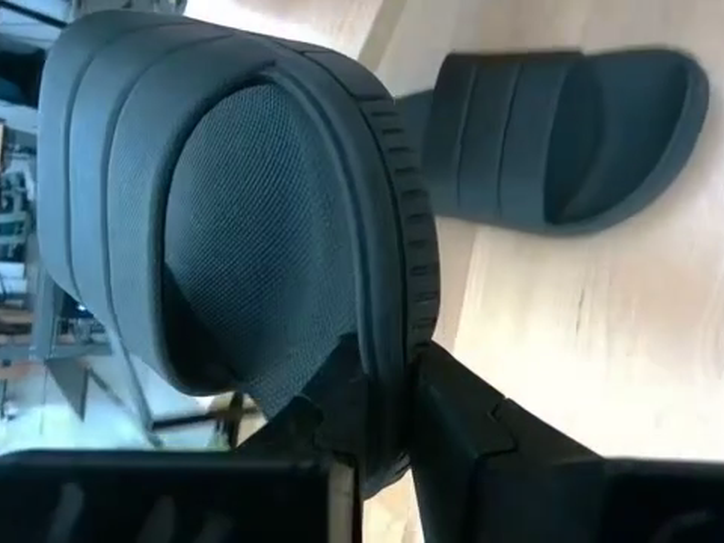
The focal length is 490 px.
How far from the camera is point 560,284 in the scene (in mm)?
277

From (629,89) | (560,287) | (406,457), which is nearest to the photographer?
(406,457)

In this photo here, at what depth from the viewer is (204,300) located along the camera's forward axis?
0.117 metres

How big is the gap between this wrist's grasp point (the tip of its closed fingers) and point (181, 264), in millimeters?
53

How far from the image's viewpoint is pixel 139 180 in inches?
3.99

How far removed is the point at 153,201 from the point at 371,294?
5.0 centimetres

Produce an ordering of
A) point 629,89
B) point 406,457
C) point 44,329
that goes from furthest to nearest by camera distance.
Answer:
point 44,329 → point 629,89 → point 406,457

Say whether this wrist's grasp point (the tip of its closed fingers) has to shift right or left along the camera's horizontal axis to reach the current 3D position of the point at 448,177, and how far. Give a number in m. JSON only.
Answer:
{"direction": "right", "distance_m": 0.042}

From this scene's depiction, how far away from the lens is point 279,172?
100 millimetres

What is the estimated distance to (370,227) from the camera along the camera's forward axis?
0.087m

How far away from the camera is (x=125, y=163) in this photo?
0.342ft

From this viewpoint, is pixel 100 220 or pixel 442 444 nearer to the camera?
pixel 442 444

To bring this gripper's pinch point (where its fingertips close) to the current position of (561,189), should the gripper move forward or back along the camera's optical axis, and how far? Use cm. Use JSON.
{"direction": "forward", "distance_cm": 13.9}

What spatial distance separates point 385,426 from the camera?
89mm

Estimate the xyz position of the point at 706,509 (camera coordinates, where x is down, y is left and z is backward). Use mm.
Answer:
(17, -25, -36)

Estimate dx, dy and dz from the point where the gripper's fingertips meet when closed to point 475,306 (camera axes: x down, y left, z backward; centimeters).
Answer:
(0.2, -6.7, -20.4)

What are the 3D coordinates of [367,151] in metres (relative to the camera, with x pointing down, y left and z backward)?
(-0.022, -0.001, -0.089)

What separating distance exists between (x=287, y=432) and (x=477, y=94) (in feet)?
0.766

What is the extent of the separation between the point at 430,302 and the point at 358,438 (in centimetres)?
3.5

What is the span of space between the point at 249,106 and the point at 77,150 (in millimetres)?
51

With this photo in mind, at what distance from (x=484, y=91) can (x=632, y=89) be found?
68mm

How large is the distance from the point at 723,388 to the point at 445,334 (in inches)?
5.92

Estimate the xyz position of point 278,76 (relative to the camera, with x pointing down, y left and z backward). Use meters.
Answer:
(-0.037, 0.016, -0.092)

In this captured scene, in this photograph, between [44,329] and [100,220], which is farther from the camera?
[44,329]

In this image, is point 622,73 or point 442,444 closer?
point 442,444

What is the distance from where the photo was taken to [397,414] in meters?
0.090

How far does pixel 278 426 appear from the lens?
6.5 cm
